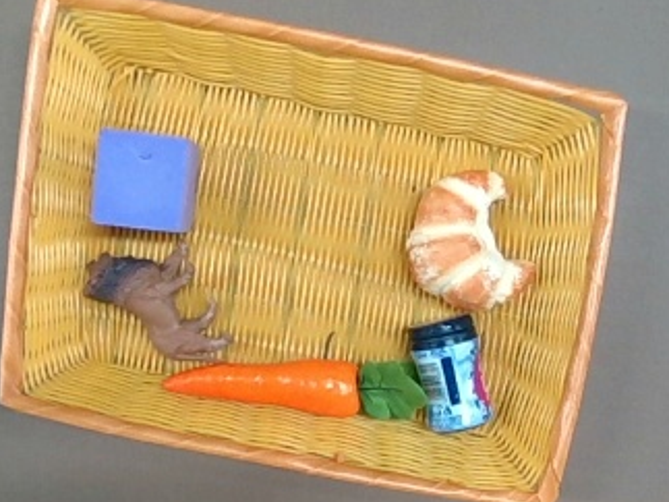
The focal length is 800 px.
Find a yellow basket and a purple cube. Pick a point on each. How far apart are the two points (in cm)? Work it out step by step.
Yellow basket: at (322, 131), depth ≈ 57.6 cm
Purple cube: at (148, 173), depth ≈ 52.0 cm
Difference across the image ≈ 11.9 cm
Depth difference = 57.6 − 52.0 = 5.6 cm
Straight-line distance = √(difference across the image² + depth difference²) = √(11.9² + 5.6²) = 13.2 cm
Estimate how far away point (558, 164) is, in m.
0.560
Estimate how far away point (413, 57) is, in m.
0.510
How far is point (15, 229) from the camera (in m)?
0.517
